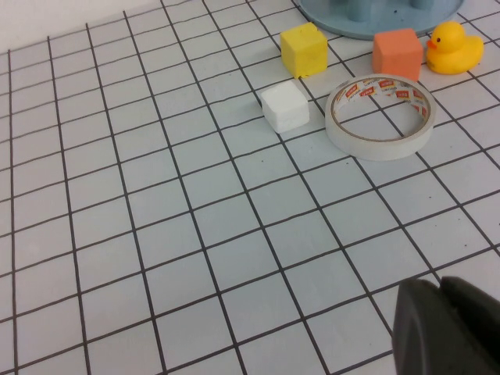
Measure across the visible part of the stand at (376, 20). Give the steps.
Real size ≈ 14.4 cm
Opposite edges: (308, 20), (446, 20)
Size in pixels = 446 - 308 = 138 px
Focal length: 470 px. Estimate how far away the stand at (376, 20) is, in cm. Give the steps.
Distance from the camera = focal length × real size / size in pixels = 470 × 14.4 / 138 = 49.0 cm
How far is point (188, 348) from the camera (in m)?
0.314
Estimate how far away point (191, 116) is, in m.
0.459
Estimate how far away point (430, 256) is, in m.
0.336
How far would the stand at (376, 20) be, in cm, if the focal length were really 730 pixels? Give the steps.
Distance from the camera = focal length × real size / size in pixels = 730 × 14.4 / 138 = 76.2 cm
